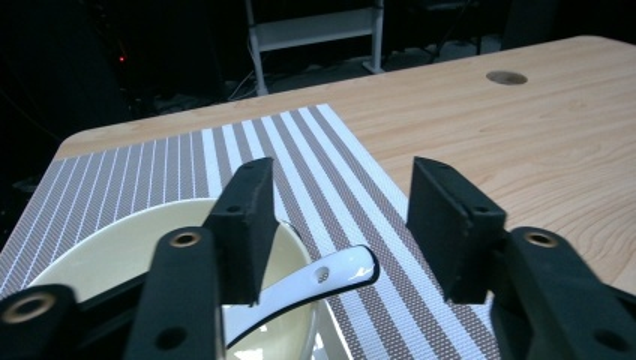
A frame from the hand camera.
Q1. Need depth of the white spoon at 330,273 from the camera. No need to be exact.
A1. approx. 119 mm

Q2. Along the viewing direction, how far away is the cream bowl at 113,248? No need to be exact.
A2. approx. 158 mm

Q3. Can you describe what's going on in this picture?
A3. Two black gripper fingers reach over a light wooden table with a striped grey and white placemat on it. Between and below them is a cream bowl with a white, black-edged utensil handle sticking out. The area behind the table is dark, with a pale metal frame standing on the floor.

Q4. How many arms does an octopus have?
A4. Eight

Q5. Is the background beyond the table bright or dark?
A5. Mostly dark

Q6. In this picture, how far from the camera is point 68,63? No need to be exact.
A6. approx. 1201 mm

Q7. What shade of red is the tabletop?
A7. It isn't red; it's light wood-coloured.

